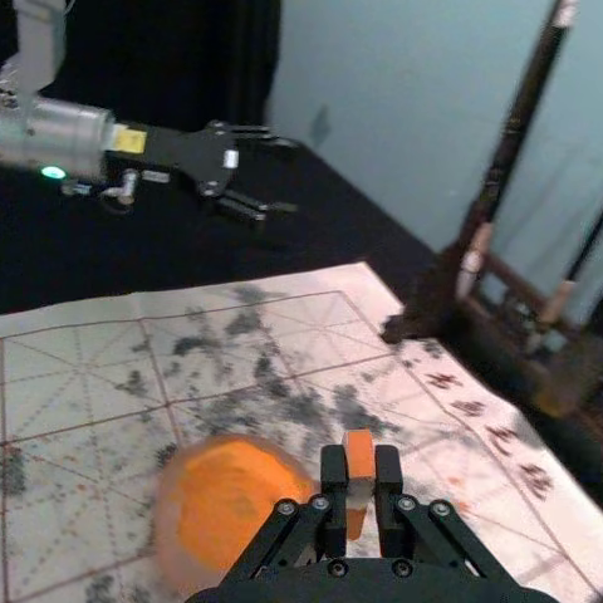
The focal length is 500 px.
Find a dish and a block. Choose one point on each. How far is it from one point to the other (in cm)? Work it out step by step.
Dish: pixel (229, 506), depth: about 28.0 cm
Block: pixel (361, 475), depth: about 14.7 cm
Gap in the image plane: about 9.4 cm
Depth gap = 28.0 - 14.7 = 13.3 cm
Total distance = sqrt(gap in the image plane^2 + depth gap^2) = sqrt(9.4^2 + 13.3^2) = 16.3 cm
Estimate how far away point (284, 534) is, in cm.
12.5
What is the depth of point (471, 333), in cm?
48.2
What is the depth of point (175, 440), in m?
0.325
